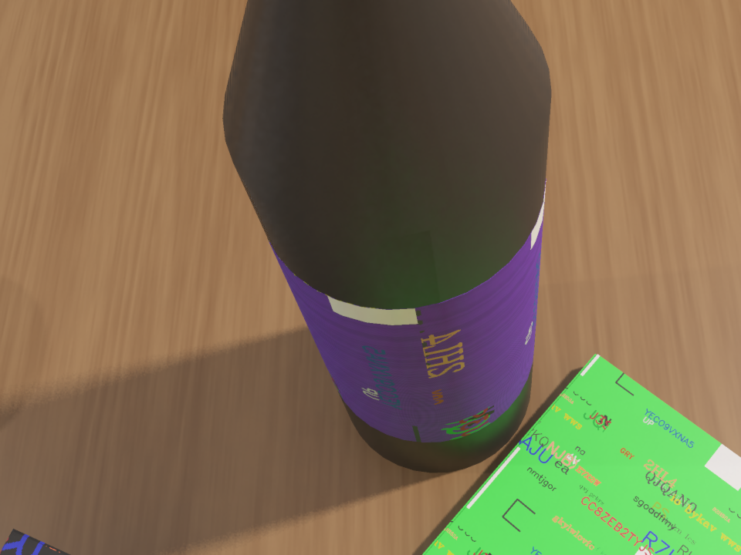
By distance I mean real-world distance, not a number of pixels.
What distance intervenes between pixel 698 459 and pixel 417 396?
0.122 meters

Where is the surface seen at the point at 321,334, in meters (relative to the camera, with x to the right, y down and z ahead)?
(-0.014, 0.016, 0.271)

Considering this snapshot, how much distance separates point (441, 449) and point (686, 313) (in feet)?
0.398

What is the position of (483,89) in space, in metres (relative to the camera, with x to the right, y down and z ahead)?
(0.022, -0.037, 0.186)

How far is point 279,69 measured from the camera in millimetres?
182

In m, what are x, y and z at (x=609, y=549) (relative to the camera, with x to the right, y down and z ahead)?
(0.084, 0.096, 0.330)

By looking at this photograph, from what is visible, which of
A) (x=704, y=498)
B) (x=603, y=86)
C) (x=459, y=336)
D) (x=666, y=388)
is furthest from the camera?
(x=603, y=86)

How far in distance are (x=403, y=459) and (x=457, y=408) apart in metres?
0.062

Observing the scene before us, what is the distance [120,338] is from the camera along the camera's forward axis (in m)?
0.407

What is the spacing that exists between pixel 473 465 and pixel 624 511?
58 mm

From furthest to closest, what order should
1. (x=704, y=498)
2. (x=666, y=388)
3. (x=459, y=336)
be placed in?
(x=666, y=388) > (x=704, y=498) > (x=459, y=336)

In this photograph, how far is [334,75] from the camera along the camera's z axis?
175mm

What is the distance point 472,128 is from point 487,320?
76 millimetres

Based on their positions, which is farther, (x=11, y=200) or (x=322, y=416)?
(x=11, y=200)

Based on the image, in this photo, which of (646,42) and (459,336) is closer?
(459,336)

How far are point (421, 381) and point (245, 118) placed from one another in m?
0.107

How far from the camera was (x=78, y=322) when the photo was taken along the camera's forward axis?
41.4 centimetres

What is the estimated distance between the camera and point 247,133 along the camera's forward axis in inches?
7.91

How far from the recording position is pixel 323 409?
0.380 m

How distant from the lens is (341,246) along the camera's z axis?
0.671 feet

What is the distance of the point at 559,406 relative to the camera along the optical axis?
0.356 meters

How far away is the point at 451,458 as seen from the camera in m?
0.347

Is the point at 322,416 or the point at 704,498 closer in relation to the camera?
the point at 704,498
